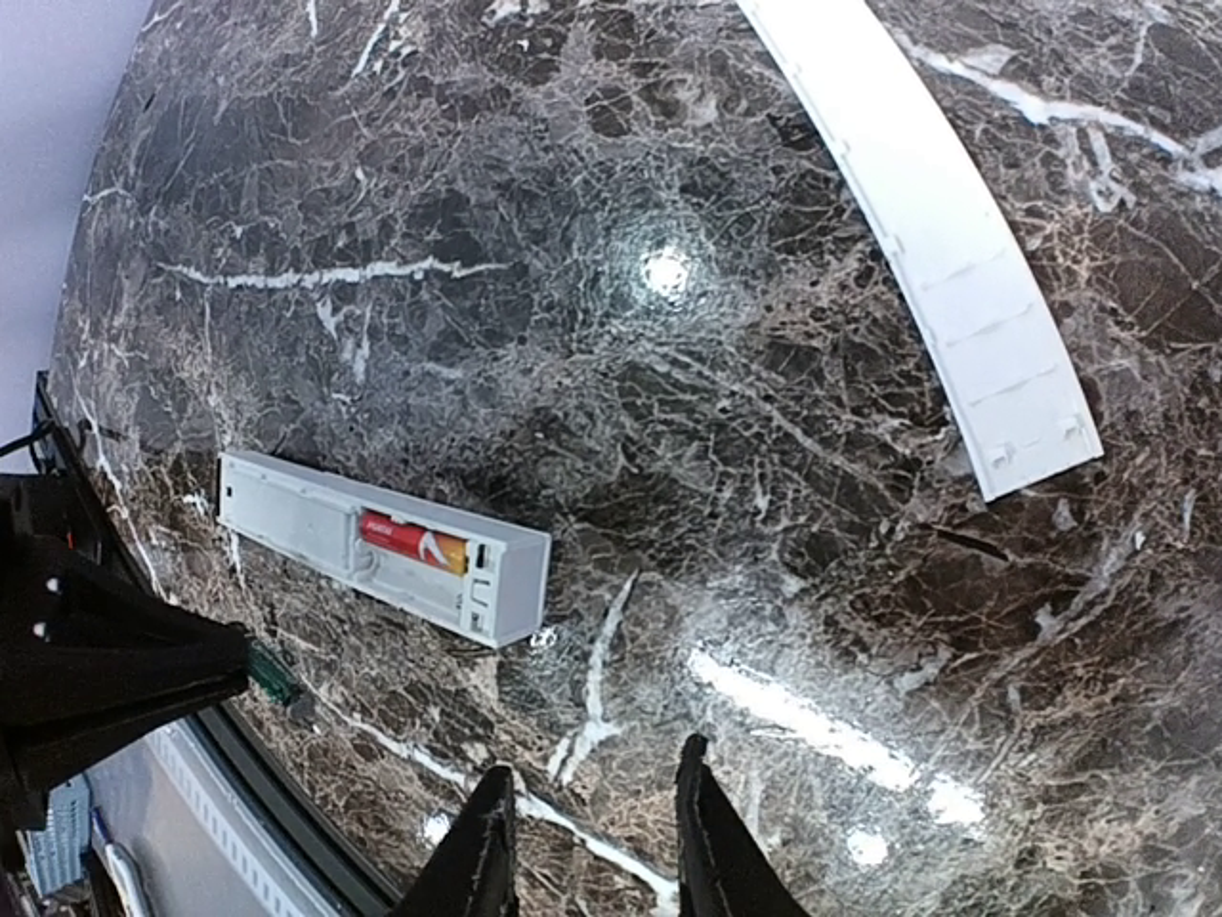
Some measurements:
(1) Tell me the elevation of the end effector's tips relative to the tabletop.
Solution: 2.8 inches
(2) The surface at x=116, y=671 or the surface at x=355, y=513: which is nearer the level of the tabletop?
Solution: the surface at x=355, y=513
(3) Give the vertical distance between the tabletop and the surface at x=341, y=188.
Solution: 0.0 inches
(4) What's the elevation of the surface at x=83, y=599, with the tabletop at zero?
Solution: 3.7 inches
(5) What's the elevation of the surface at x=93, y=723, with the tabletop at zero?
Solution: 4.1 inches
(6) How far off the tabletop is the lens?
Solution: 5.9 inches
